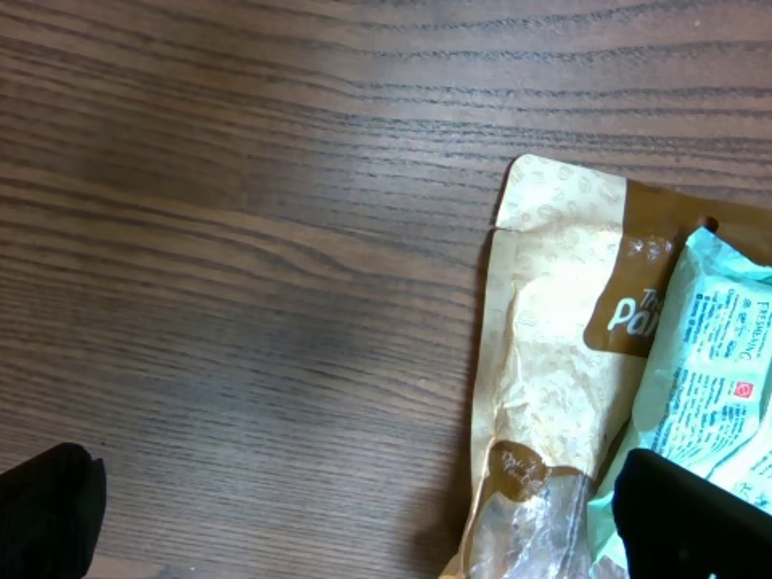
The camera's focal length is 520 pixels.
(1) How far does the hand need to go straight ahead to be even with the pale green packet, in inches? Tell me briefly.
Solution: Still 2.7 inches.
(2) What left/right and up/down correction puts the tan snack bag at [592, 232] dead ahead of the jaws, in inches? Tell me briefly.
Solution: Shift 3.5 inches to the right and 0.3 inches up.
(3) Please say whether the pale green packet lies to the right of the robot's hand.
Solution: Yes
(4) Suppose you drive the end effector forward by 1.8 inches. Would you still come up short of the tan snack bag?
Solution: Yes
